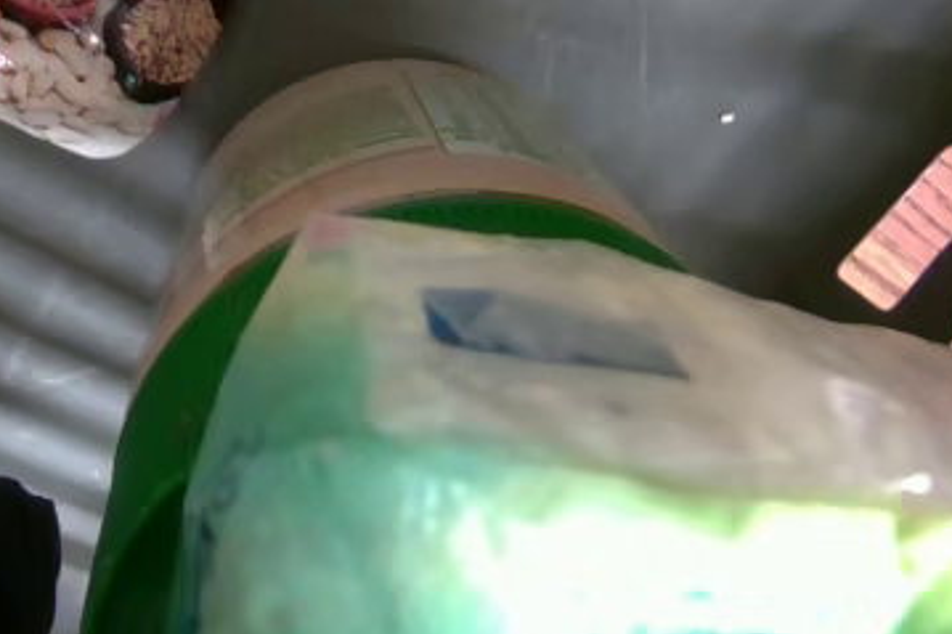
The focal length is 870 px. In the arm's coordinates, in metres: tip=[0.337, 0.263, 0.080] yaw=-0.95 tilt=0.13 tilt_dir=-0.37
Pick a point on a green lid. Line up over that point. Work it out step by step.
Green lid: at (123, 622)
Spot straight below the gripper: (352, 289)
Offset right in the image ≈ -0.022 m
Offset up in the image ≈ 0.017 m, ignoring height (the point only appears below the landing spot because of the viewpoint)
Image right, in the arm's axes = (cos(yaw), sin(yaw)) = (cos(-0.95), sin(-0.95)) = (0.582, -0.813)
Image up, in the arm's axes = (-sin(yaw), cos(yaw)) = (0.813, 0.582)
Move = offset right * image right + offset up * image up = -0.022 * (0.582, -0.813) + 0.017 * (0.813, 0.582) = (0.001, 0.028) m
Goal = tip + move = (0.337, 0.263) + (0.001, 0.028) = (0.338, 0.291) m
Length of the move = sqrt(0.001^2 + 0.028^2) = 0.028 m
Lined up before moving (within 0.02 m)? 0.028 >= 0.02, so no
